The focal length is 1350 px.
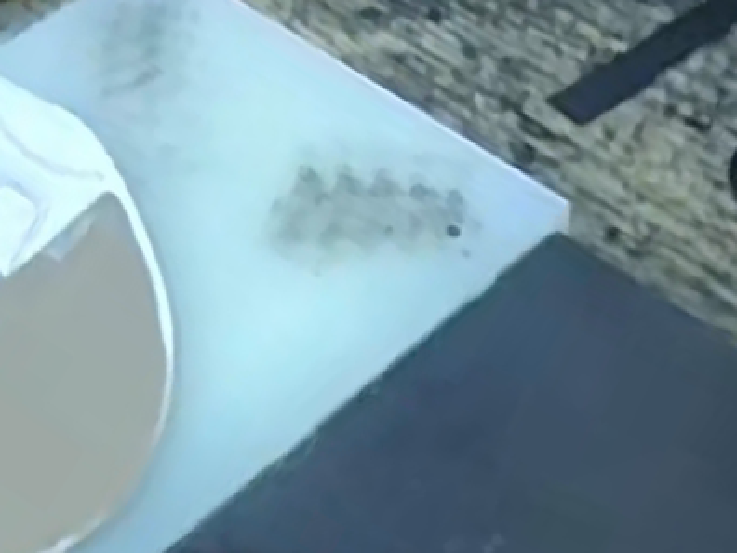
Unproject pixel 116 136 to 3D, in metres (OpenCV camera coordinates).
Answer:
(-0.105, -0.058, 0.561)

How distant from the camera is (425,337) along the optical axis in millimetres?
471

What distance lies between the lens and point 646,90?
1.945 feet

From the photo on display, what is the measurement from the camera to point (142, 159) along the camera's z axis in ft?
1.811

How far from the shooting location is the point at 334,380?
46.2 centimetres

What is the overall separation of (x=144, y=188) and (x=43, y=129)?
0.045 meters

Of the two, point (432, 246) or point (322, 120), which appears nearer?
point (432, 246)

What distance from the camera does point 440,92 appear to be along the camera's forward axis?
603 mm

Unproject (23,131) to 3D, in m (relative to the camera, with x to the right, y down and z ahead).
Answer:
(-0.133, -0.056, 0.519)

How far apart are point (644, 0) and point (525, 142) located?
10.9 centimetres

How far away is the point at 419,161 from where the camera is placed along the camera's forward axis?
0.534m

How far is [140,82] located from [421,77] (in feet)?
0.412

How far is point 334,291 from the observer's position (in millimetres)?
494

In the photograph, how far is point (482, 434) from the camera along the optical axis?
1.448ft

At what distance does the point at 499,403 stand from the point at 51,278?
17.2 centimetres

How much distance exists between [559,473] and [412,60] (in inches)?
9.97

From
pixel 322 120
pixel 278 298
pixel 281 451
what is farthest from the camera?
pixel 322 120

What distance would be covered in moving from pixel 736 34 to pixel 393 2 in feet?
0.525

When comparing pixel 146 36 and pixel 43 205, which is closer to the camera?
pixel 43 205

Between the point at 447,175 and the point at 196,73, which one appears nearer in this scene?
the point at 447,175

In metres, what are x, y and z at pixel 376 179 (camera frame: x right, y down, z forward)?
(0.003, -0.038, 0.532)

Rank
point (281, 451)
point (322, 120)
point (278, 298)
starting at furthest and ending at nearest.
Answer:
point (322, 120), point (278, 298), point (281, 451)

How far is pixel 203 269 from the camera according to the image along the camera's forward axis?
50.5 cm
